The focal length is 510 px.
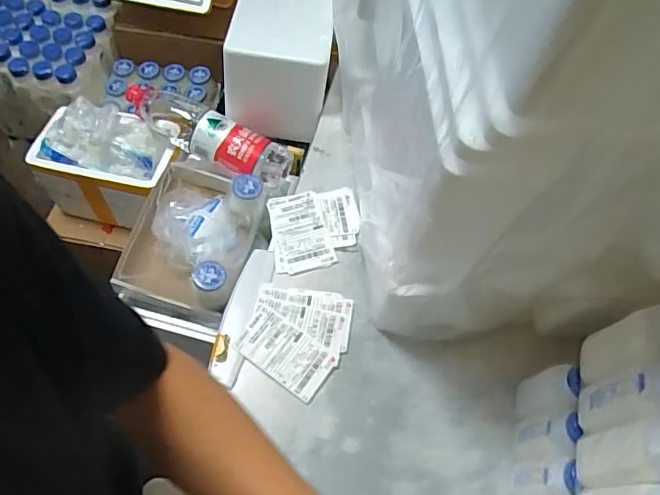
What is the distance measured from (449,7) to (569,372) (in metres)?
0.403

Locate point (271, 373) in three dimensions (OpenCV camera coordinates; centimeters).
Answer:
(-7.9, 16.8, 68.3)

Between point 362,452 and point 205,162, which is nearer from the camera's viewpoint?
point 362,452

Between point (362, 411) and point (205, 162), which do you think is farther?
point (205, 162)

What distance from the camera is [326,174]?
0.872 m

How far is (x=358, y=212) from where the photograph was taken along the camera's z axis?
0.808 meters

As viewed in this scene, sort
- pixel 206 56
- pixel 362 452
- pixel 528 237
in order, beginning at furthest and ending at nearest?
1. pixel 206 56
2. pixel 362 452
3. pixel 528 237

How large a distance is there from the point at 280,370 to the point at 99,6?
2.961ft

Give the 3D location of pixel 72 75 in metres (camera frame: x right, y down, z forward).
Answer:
(-0.519, -0.347, 1.008)

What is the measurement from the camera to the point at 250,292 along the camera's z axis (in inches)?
30.20

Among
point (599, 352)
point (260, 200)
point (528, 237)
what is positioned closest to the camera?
point (528, 237)

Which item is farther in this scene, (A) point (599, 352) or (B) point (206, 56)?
(B) point (206, 56)

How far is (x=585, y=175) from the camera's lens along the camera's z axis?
35.0cm

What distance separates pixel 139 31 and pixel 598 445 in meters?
1.070

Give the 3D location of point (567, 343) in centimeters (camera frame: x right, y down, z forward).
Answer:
(32.0, 13.0, 71.7)

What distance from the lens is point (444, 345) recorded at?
707 mm

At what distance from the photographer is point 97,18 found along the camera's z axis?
1078 millimetres

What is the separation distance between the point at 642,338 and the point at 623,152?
0.743 feet

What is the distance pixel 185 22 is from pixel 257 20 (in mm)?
191

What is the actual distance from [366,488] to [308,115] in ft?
1.974

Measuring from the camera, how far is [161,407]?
364 millimetres

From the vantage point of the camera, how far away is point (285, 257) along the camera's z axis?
0.764 meters

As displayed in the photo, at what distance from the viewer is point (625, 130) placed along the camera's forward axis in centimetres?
30.2
